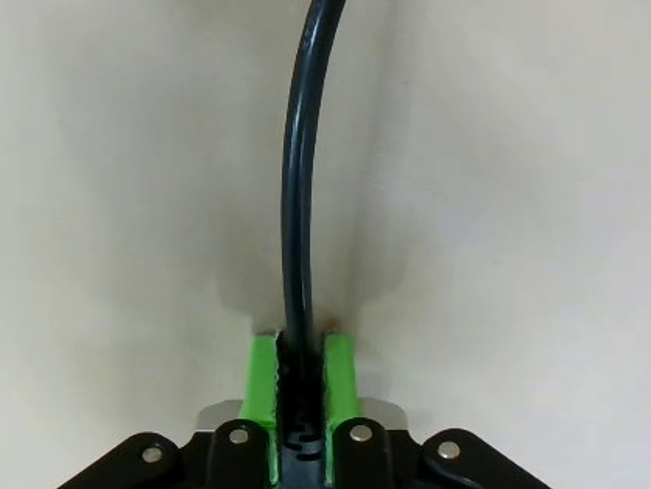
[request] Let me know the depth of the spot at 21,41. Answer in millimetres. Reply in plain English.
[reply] Somewhere near 119 millimetres.
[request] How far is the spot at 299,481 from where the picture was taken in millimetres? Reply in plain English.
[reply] The camera is 136 millimetres from the spot at 299,481.
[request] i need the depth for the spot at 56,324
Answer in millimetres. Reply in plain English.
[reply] Close to 149 millimetres.
